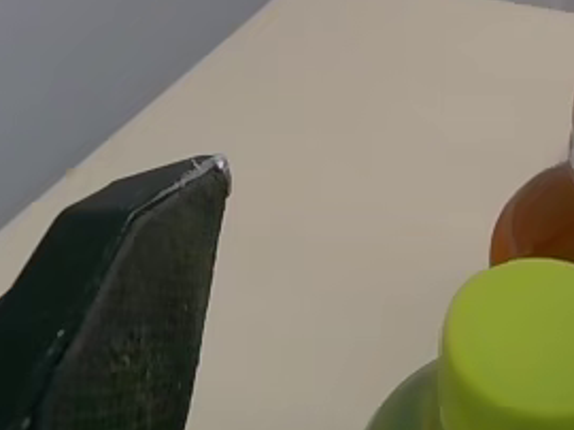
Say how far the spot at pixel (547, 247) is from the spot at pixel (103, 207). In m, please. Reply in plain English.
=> Somewhere around 0.12m.
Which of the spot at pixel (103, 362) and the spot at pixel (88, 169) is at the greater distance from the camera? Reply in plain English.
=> The farther one is the spot at pixel (88, 169).
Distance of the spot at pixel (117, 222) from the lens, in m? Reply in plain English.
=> It's 0.08m away.
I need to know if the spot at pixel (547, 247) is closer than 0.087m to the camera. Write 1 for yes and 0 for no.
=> 0
